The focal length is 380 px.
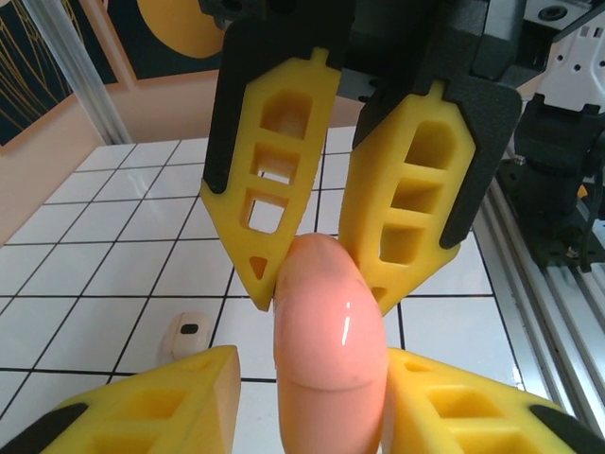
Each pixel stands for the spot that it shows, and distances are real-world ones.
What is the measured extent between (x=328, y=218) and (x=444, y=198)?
43.3 cm

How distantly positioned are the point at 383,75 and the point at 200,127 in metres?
0.753

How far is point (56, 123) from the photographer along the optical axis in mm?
700

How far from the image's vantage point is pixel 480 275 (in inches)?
16.28

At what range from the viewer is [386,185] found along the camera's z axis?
0.089 metres

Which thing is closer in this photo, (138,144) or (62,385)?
(62,385)

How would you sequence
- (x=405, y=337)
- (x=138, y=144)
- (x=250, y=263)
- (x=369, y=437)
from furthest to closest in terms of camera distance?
(x=138, y=144)
(x=405, y=337)
(x=250, y=263)
(x=369, y=437)

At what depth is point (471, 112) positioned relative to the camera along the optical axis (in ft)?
0.273

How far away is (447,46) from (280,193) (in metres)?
0.048

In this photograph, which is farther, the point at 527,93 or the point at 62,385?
the point at 527,93

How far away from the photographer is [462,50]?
0.079 m

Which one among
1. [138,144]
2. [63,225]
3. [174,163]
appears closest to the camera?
[63,225]

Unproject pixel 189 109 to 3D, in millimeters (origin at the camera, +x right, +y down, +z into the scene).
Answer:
(-234, -252, 785)

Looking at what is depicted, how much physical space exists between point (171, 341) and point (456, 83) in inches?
15.54

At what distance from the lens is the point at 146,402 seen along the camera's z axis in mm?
68

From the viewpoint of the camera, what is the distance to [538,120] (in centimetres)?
38.4

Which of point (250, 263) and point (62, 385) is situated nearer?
point (250, 263)

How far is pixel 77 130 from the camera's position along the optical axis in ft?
2.477

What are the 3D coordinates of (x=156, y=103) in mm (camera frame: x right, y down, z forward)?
(-305, -265, 785)

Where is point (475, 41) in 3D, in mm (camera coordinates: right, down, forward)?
(37, -40, 79)

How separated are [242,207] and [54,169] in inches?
29.83

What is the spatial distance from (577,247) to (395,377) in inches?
17.47

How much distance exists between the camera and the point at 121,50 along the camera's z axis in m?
0.718
